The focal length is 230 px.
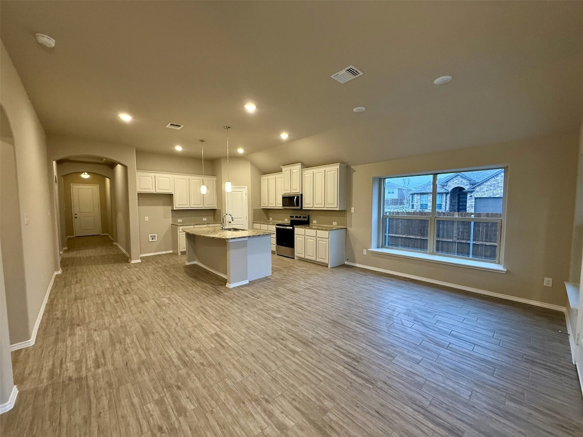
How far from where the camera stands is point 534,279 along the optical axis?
340 centimetres

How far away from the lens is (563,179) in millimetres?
3148

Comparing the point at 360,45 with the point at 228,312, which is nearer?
the point at 360,45

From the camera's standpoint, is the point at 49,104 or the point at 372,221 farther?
the point at 372,221

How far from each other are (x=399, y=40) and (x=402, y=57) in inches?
10.8

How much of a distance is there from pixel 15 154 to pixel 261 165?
5.40 metres

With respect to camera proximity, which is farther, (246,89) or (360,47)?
(246,89)

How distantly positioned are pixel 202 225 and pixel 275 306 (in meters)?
4.17

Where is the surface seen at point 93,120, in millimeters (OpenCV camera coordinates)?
(-3293, -1630, 3889)

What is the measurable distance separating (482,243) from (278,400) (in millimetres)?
4251

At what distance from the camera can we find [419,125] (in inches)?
147

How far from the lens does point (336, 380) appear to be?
77.0 inches

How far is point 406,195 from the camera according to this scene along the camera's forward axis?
5.01 meters

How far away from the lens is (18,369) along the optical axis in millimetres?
2076

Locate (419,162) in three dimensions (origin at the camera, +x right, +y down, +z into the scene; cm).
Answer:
(245, -107, 446)

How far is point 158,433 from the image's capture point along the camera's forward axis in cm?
150

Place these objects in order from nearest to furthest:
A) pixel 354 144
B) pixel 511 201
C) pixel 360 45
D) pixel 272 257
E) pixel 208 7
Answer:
pixel 208 7 → pixel 360 45 → pixel 511 201 → pixel 354 144 → pixel 272 257

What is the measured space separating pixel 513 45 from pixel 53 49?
4071 mm

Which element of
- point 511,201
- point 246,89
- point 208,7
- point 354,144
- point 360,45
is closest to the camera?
point 208,7

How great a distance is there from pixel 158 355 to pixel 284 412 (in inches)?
55.2

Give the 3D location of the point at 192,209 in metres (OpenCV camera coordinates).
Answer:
(-3.18, -0.28, 7.50)

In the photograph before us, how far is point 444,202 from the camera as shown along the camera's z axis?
449 cm

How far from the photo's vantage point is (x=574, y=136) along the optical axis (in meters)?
3.05
